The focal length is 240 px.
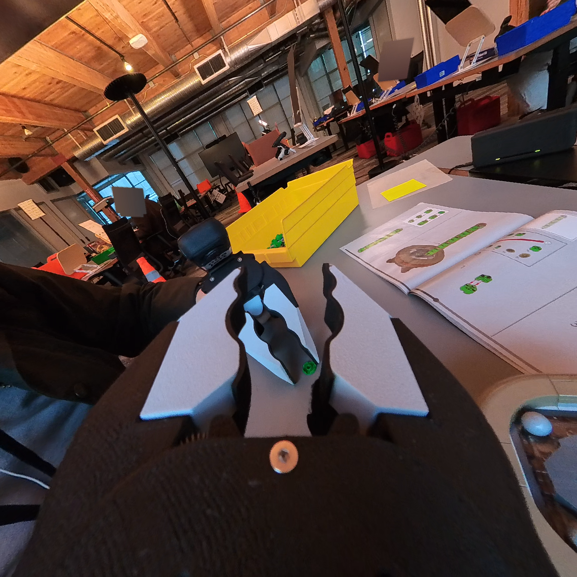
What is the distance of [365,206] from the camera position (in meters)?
0.574

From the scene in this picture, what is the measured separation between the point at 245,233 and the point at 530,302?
519 millimetres

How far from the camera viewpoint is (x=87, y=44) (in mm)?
3783

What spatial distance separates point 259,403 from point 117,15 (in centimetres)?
510.5

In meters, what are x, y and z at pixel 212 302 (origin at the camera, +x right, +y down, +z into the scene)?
(-0.032, 0.006, 0.102)

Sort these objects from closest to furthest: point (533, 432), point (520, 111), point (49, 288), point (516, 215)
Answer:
point (533, 432)
point (516, 215)
point (49, 288)
point (520, 111)

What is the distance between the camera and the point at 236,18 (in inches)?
196.80

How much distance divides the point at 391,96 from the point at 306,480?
12.508 ft

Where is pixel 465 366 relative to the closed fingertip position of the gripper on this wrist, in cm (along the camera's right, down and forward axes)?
(14.5, 7.7, 4.3)

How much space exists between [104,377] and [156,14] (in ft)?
20.004

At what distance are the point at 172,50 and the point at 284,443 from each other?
7319 mm

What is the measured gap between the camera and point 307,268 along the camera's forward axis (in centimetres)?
45.2

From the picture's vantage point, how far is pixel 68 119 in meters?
4.950

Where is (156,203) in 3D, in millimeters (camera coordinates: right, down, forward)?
(-1733, -1110, 3176)

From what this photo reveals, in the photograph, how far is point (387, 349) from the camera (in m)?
0.080

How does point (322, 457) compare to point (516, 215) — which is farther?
point (516, 215)

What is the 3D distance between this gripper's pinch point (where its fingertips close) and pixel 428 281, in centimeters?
20.3

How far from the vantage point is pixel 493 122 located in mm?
2660

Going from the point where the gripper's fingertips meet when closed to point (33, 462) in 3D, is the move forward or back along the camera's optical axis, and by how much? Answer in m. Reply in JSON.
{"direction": "forward", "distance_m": 0.087}

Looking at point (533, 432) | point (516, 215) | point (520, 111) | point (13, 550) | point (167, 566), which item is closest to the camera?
point (167, 566)

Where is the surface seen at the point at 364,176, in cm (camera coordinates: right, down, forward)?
(107.6, -159.8, 344.7)

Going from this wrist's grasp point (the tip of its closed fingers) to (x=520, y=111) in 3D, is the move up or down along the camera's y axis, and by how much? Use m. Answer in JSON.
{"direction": "up", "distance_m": 1.825}

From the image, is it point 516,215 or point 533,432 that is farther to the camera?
point 516,215

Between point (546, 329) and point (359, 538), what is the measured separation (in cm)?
24.1

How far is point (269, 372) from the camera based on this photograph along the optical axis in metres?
0.287

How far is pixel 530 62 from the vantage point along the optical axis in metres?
1.696

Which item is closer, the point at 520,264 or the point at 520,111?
the point at 520,264
